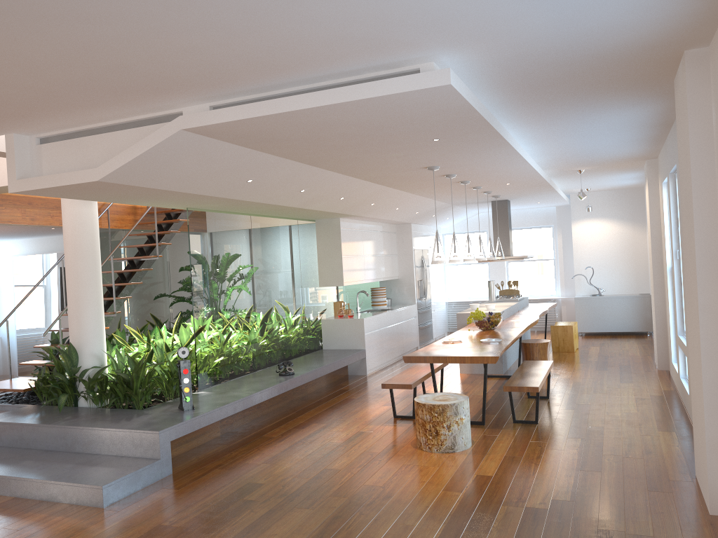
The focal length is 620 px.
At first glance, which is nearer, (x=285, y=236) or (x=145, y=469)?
(x=145, y=469)

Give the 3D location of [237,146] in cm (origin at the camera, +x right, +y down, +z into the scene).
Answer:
(-92, -92, 470)

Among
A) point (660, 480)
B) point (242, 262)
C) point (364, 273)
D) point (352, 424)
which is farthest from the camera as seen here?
point (364, 273)

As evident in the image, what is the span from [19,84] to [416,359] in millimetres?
3793

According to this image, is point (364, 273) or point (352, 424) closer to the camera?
point (352, 424)

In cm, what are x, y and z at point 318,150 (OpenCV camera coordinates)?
(-33, -97, 509)

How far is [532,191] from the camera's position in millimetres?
9346

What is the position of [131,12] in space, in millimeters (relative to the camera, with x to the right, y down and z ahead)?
(-972, -1095, 2656)

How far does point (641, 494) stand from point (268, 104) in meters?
3.42

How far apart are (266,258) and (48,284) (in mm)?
4775

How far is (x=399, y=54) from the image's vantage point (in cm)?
338

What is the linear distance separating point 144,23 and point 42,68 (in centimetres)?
87

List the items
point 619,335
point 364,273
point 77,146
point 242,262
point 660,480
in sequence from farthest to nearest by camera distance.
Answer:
point 619,335
point 364,273
point 242,262
point 77,146
point 660,480

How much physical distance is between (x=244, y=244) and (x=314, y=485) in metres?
3.53

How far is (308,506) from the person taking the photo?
4096 mm

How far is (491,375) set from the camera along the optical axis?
26.7 feet

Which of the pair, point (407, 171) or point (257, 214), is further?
point (257, 214)

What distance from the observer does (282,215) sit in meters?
7.98

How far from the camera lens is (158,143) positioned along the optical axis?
4145mm

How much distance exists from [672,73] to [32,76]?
12.8 ft

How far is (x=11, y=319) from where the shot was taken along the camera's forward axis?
1085 cm

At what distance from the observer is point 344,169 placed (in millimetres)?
6127

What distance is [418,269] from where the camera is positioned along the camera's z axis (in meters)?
11.3
